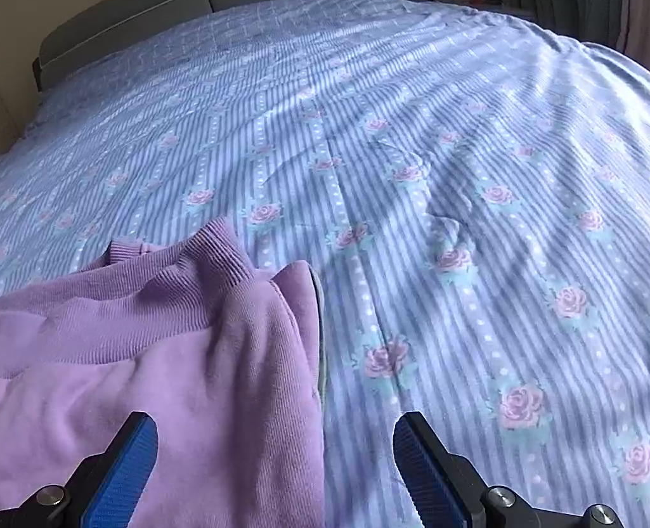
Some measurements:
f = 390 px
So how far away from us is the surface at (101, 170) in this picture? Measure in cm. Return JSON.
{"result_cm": 38.2}
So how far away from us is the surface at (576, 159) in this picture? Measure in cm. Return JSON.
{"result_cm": 25.0}
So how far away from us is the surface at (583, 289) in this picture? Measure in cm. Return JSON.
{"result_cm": 17.4}
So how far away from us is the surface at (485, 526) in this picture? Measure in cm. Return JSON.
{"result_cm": 6.3}
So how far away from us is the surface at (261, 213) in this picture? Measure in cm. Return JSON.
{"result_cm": 26.5}
